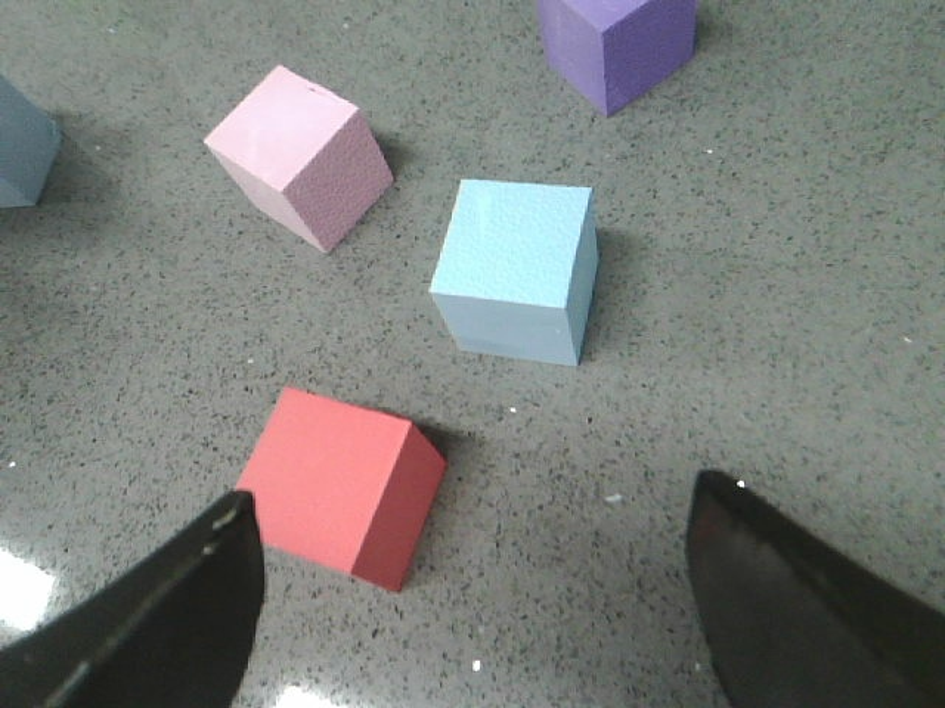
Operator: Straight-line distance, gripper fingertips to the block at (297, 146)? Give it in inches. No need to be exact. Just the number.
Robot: 11
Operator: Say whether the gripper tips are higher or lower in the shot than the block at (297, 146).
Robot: lower
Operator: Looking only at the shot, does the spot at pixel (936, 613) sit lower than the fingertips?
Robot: yes
